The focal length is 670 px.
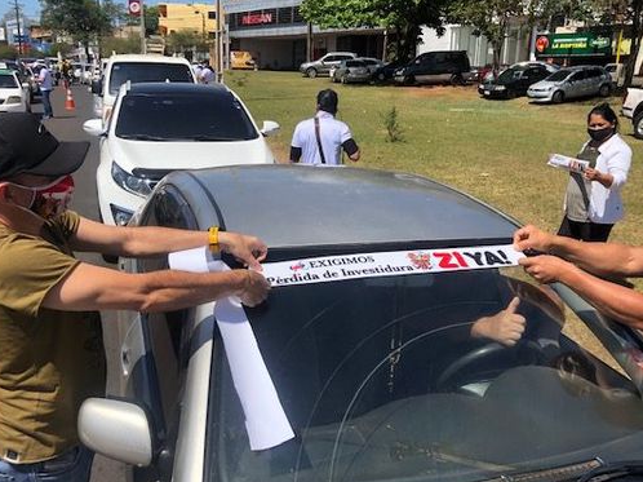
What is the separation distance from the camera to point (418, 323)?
7.24 ft

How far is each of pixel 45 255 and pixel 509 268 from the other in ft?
4.90

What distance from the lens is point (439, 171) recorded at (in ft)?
42.4

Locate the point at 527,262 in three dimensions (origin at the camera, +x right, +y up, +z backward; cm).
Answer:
(70, -7, -230)

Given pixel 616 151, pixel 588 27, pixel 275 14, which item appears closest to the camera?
pixel 616 151

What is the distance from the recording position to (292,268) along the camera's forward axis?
209cm

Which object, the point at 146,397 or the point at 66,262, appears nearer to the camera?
the point at 66,262

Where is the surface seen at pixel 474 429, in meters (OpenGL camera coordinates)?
(0.46, -0.57, -2.02)

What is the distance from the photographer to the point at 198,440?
172 cm

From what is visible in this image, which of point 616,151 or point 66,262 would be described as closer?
point 66,262

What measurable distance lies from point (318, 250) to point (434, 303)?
43cm

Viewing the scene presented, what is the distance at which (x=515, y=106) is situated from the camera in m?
29.1

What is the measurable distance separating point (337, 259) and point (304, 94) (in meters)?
31.5

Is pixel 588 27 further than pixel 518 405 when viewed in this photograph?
Yes

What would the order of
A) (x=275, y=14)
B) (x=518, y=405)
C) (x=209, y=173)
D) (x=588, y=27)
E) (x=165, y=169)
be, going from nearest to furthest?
(x=518, y=405) < (x=209, y=173) < (x=165, y=169) < (x=588, y=27) < (x=275, y=14)

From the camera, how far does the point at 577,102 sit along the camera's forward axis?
29390 millimetres

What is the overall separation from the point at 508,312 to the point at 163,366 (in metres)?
1.21

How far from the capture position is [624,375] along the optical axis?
2.37 meters

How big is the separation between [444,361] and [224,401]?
790mm

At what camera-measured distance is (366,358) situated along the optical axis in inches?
82.6

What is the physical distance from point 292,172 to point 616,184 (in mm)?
3646

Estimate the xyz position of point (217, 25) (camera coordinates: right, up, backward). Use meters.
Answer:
(-5.14, 10.66, -33.15)

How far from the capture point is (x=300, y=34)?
70.1 meters
